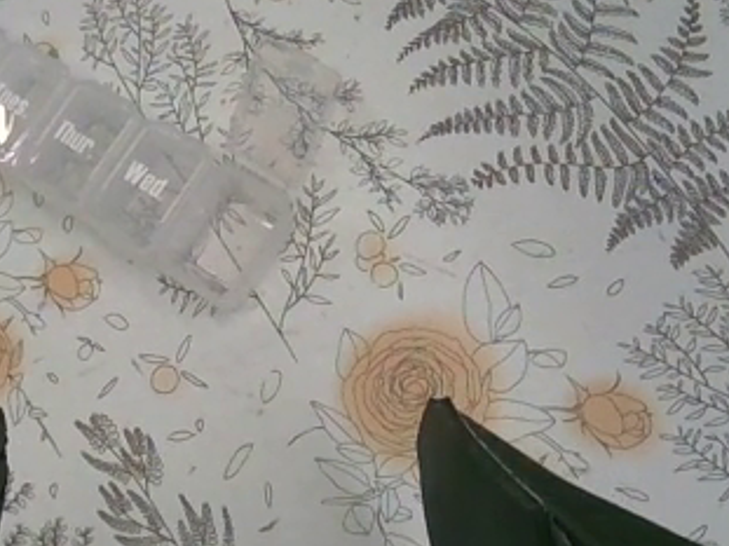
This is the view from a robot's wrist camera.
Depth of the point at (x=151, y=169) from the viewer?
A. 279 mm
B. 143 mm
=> A
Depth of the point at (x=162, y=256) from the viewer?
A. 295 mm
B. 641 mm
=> A
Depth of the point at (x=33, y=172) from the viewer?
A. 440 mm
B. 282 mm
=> B
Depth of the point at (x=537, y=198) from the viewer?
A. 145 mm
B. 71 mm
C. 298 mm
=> C
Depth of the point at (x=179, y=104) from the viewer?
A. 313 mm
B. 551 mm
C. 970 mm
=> A
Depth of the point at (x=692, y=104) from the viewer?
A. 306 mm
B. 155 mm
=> A
